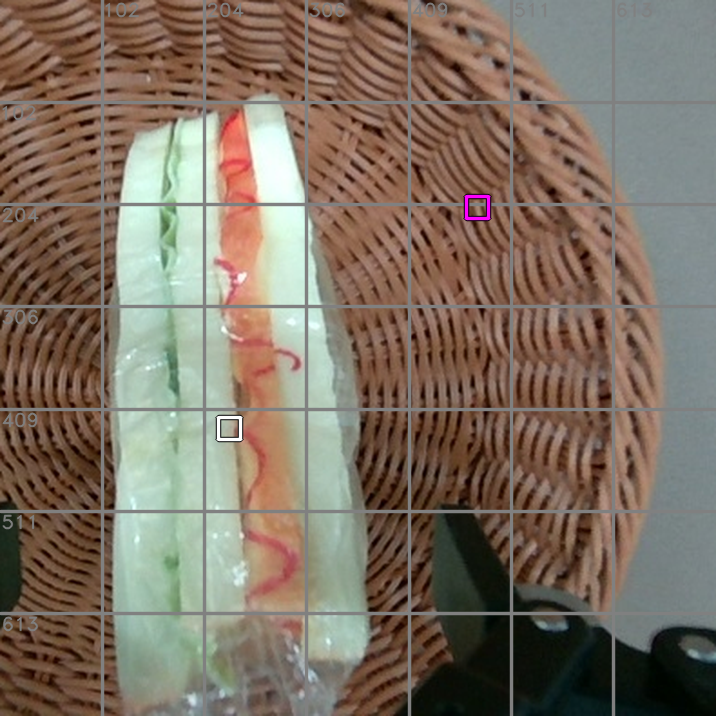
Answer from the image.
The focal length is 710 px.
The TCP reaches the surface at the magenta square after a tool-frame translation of 7.3 cm right, 6.8 cm up and 6.9 cm forward.
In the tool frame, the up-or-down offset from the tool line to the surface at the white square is 2.7 cm up.
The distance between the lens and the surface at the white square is 14.5 cm.
